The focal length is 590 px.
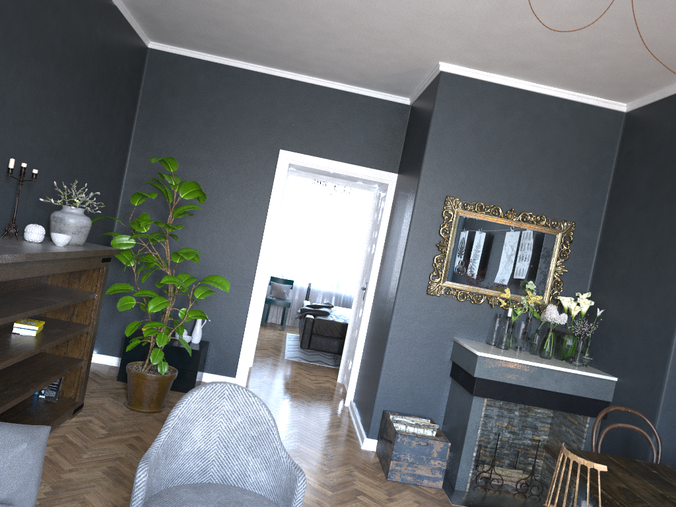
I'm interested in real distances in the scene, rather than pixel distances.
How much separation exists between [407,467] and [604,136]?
2.93m

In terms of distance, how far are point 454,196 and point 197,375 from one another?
104 inches

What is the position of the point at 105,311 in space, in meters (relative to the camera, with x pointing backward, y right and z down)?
(-5.45, -2.16, 0.46)

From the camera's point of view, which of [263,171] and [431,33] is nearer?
[431,33]

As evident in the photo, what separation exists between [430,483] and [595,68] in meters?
3.02

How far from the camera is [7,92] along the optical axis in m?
3.14

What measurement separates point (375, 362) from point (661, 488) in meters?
2.54

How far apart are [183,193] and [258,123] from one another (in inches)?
57.0

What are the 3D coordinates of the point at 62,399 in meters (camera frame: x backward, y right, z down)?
(-4.02, -1.89, 0.94)

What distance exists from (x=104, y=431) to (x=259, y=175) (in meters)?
2.67

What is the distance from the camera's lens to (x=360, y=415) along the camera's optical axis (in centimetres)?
505

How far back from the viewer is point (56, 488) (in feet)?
9.73

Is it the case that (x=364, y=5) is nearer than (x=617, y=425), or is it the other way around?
(x=617, y=425)

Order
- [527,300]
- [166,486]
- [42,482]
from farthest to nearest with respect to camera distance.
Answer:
[527,300] → [42,482] → [166,486]

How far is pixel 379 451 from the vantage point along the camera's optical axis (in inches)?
171

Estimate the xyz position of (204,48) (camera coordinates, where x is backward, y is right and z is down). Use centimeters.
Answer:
(-525, -119, -192)

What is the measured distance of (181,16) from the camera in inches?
179

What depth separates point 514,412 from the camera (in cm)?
455

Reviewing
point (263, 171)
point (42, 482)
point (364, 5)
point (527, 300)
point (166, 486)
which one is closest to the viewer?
point (166, 486)

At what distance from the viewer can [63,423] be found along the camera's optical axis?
3.83 meters

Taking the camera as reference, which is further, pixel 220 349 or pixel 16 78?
pixel 220 349

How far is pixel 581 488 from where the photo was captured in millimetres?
4079

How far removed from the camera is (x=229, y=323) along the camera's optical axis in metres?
5.53
